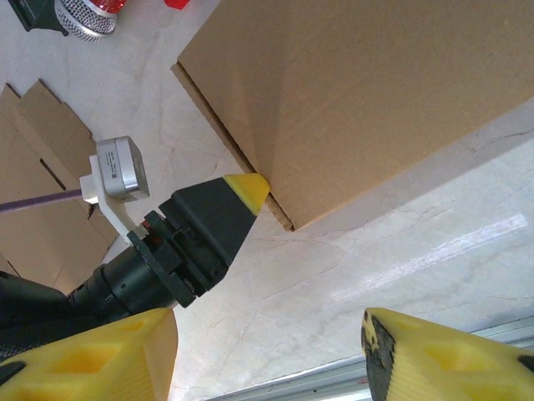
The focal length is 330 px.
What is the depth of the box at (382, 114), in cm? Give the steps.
Physical size ≈ 18.5 cm
Opposite edges: (213, 114), (503, 114)
Size in the image = 503 - 213 = 290 px
Distance from the camera = focal length * physical size / size in the image = 330 * 18.5 / 290 = 21.1 cm
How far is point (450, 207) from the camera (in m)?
0.245
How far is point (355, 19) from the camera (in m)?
0.194
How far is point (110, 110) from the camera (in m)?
0.368
